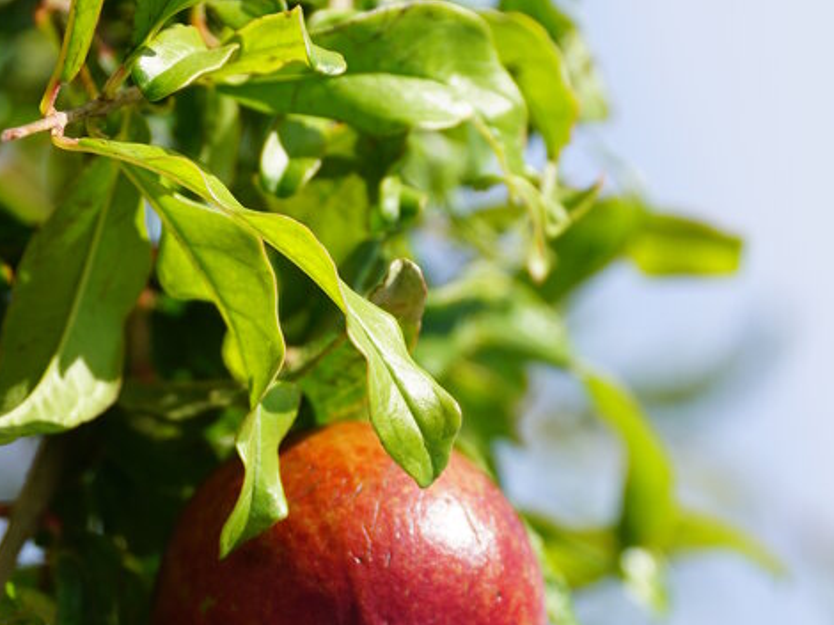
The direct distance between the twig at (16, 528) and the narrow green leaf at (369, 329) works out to 4.2 inches.
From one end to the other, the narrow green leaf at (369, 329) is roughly 3.1 inches.
